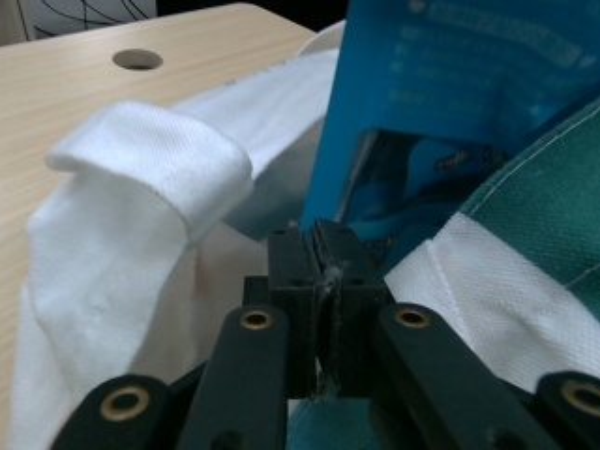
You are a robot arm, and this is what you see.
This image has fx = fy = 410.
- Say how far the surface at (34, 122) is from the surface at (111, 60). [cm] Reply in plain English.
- The actual distance between the surface at (34, 122) and the surface at (111, 60) is close to 12.7 centimetres.
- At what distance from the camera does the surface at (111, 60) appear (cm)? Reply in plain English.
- The surface at (111, 60) appears at a camera distance of 39.7 centimetres.
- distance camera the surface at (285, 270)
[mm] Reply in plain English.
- The distance between the lens and the surface at (285, 270) is 85 millimetres.
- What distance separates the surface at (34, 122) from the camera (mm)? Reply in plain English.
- The estimated depth of the surface at (34, 122) from the camera is 305 millimetres.
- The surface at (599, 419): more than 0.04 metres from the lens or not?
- yes
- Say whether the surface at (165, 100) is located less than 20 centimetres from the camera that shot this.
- no
